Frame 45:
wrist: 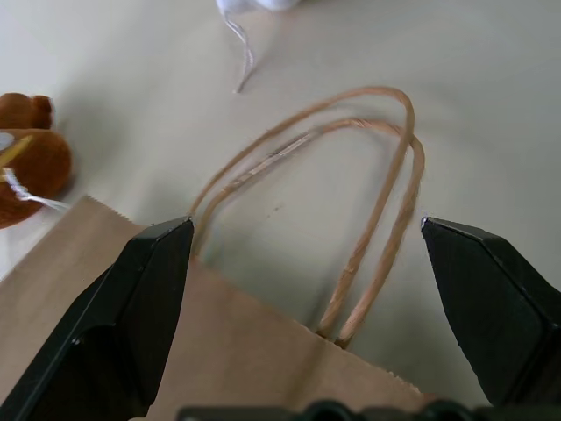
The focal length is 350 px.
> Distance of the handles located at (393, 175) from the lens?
12.5 cm.
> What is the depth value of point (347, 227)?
12.6 cm.
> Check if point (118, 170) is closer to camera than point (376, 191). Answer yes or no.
No.
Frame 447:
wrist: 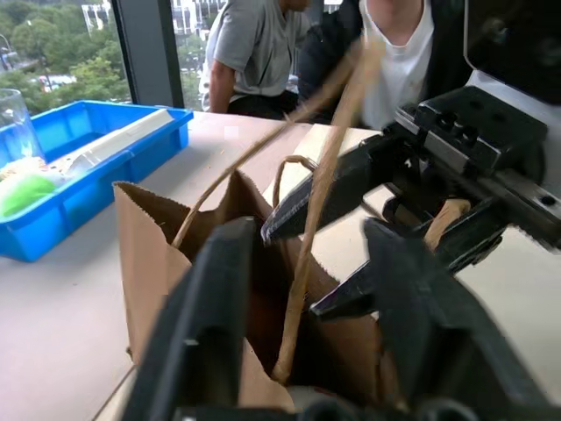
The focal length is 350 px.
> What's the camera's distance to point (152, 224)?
14.7 cm.
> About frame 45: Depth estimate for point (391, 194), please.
12.3 cm.
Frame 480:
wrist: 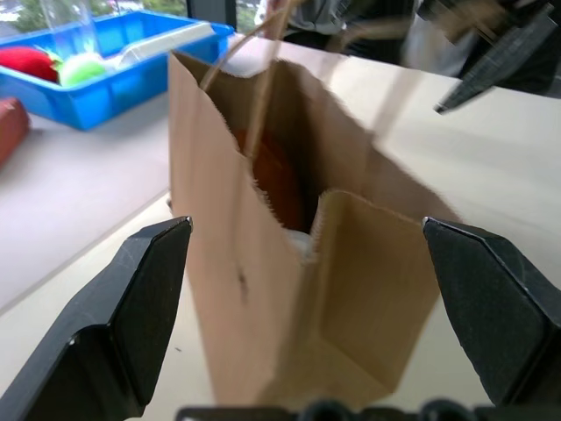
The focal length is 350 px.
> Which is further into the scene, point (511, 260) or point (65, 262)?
Point (65, 262).
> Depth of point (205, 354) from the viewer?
21.9 cm.
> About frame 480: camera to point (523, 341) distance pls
6.4 cm.
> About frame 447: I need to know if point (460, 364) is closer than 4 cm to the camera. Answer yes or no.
No.
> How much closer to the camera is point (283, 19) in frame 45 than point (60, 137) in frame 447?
38.3 cm.
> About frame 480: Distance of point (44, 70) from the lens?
46.0 cm.
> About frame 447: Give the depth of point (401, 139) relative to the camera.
14.8 cm.
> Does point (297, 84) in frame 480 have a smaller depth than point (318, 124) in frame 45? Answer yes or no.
No.
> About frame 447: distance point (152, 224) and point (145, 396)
9.2 cm.
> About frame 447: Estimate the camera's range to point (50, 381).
23.6 cm.
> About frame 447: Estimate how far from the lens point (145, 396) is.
6.5 cm.
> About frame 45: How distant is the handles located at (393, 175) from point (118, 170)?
14.2 cm.
